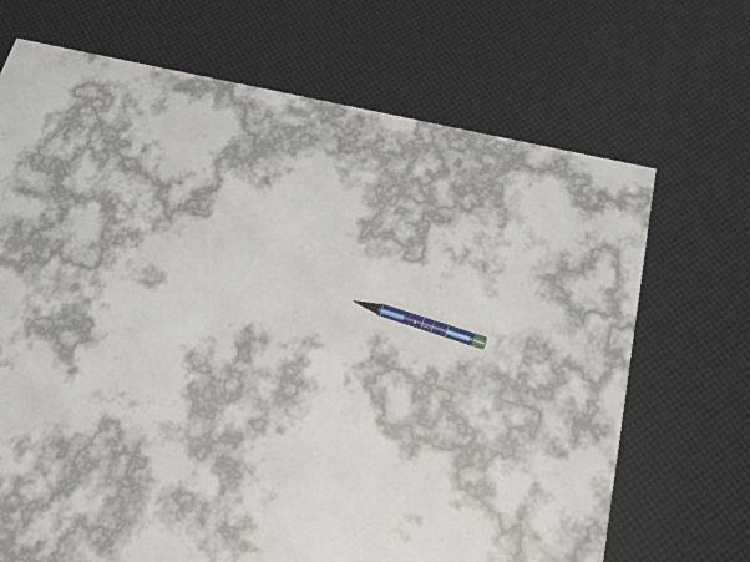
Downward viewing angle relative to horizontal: 73°
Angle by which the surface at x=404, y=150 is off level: 0°
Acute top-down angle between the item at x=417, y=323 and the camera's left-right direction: 19°
